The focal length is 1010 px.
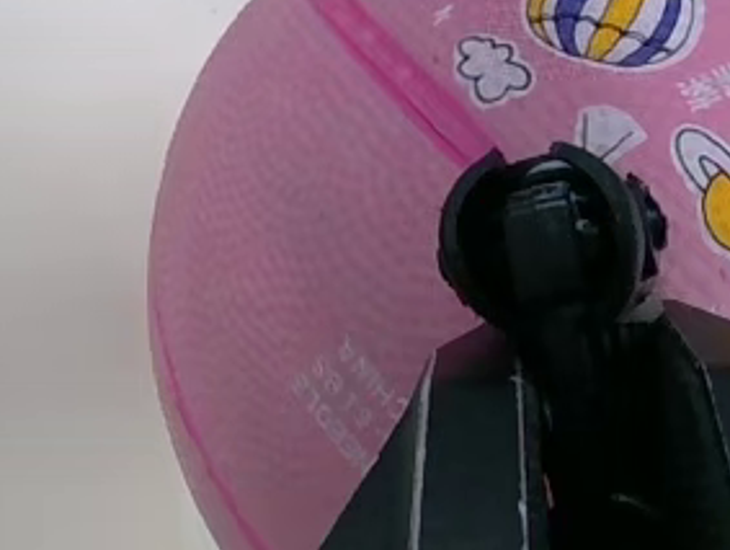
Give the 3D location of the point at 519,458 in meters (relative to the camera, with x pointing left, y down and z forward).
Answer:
(-0.011, 0.013, 0.070)

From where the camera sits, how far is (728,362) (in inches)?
2.90

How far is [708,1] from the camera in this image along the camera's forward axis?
115 millimetres

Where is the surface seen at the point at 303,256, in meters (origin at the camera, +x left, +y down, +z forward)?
(0.007, -0.002, 0.122)

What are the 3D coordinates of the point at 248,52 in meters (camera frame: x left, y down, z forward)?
(0.016, -0.031, 0.143)

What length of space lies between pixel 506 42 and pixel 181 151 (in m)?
0.057

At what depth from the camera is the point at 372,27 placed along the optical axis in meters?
0.125

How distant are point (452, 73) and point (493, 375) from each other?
0.047 meters

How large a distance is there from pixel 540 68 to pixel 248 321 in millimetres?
48

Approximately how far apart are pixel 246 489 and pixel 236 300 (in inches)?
0.99

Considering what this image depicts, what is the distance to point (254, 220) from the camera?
0.422 ft

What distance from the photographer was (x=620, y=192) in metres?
0.086

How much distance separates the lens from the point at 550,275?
84 millimetres

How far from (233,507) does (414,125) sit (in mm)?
58

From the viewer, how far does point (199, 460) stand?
0.462ft

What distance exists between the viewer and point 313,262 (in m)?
0.121

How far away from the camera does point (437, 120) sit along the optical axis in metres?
0.114
